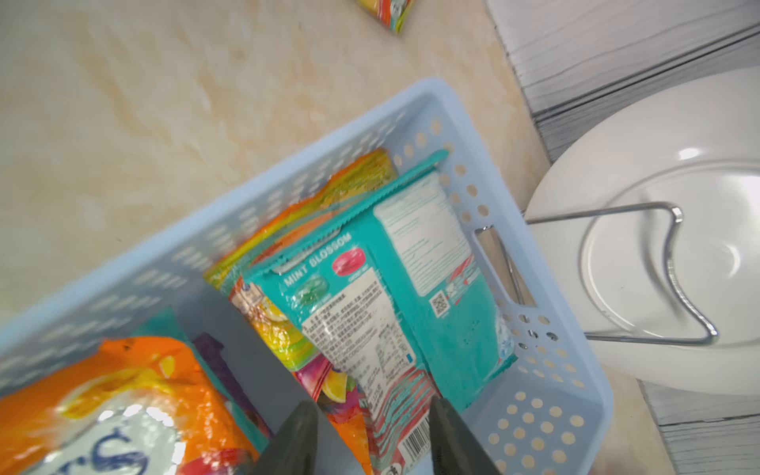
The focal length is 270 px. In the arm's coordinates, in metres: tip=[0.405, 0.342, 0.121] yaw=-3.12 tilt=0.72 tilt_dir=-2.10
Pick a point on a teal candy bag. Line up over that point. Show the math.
Teal candy bag: pixel (411, 287)
Going straight down, the gripper lands at: (340, 372)
Offset right in the image ≈ 0.041 m
Offset up in the image ≈ 0.039 m
Image right, in the arm's axes = (cos(yaw), sin(yaw)) = (cos(-3.12), sin(-3.12)) = (-1.000, -0.022)
Image up, in the arm's axes = (-sin(yaw), cos(yaw)) = (0.022, -1.000)
Move = offset right × image right + offset up × image up = 0.041 × (-1.000, -0.022) + 0.039 × (0.022, -1.000) = (-0.040, -0.040) m
Target = tip + move = (0.405, 0.342) + (-0.040, -0.040) = (0.365, 0.302) m
Distance to move = √((-0.040)² + (-0.040)²) = 0.057 m
Lined up already (within 0.02 m)? 0.057 ≥ 0.02, so no
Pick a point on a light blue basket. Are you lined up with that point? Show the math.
Light blue basket: pixel (287, 177)
Going straight down, the gripper lands at: (340, 372)
Offset right in the image ≈ -0.032 m
Offset up in the image ≈ 0.080 m
Image right, in the arm's axes = (cos(yaw), sin(yaw)) = (cos(-3.12), sin(-3.12)) = (-1.000, -0.022)
Image up, in the arm's axes = (-sin(yaw), cos(yaw)) = (0.022, -1.000)
Move = offset right × image right + offset up × image up = -0.032 × (-1.000, -0.022) + 0.080 × (0.022, -1.000) = (0.034, -0.079) m
Target = tip + move = (0.405, 0.342) + (0.034, -0.079) = (0.439, 0.263) m
Distance to move = √(0.034² + (-0.079)²) = 0.086 m
Lined up (within 0.02 m)? 0.086 ≥ 0.02, so no
